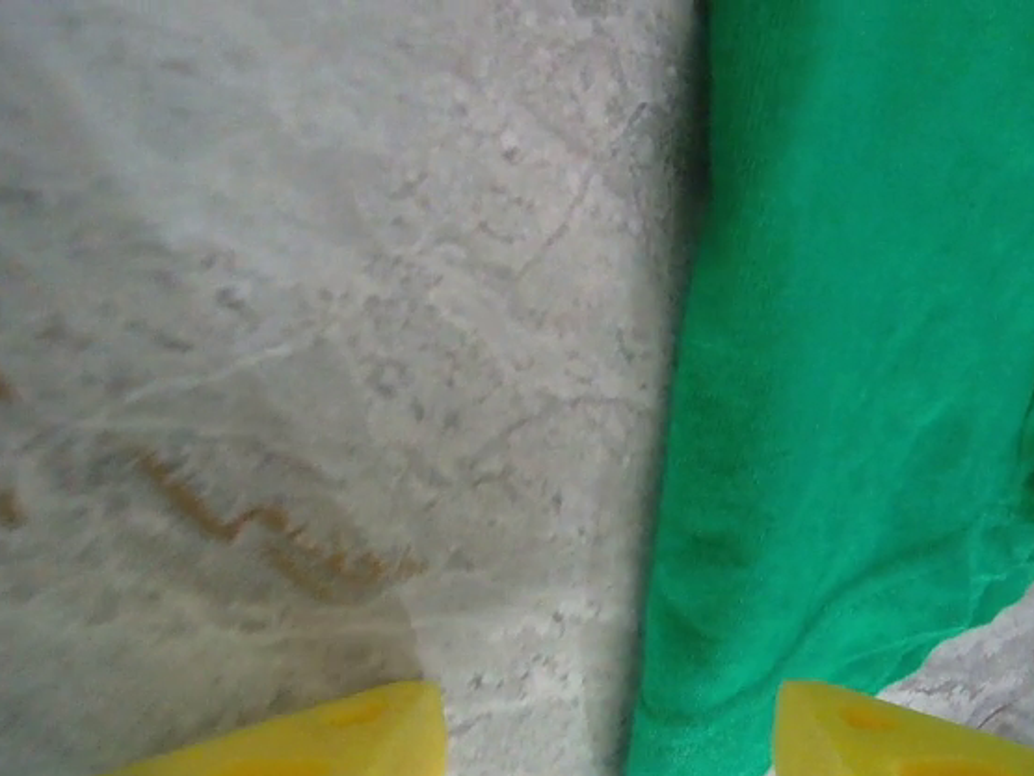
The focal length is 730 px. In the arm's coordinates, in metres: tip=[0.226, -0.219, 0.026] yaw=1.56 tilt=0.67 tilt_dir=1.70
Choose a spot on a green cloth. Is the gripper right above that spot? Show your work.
Green cloth: at (930, 395)
Where the gripper would land: (504, 630)
Offset right in the image ≈ 0.103 m
Offset up in the image ≈ 0.021 m
Image right, in the arm's axes = (cos(yaw), sin(yaw)) = (cos(1.56), sin(1.56)) = (0.011, 1.000)
Image up, in the arm's axes = (-sin(yaw), cos(yaw)) = (-1.000, 0.011)
Move = offset right × image right + offset up × image up = 0.103 × (0.011, 1.000) + 0.021 × (-1.000, 0.011) = (-0.020, 0.103) m
Target = tip + move = (0.226, -0.219) + (-0.020, 0.103) = (0.206, -0.116) m
Length of the move = √((-0.020)² + 0.103²) = 0.105 m
Lined up (within 0.02 m)? 0.105 ≥ 0.02, so no
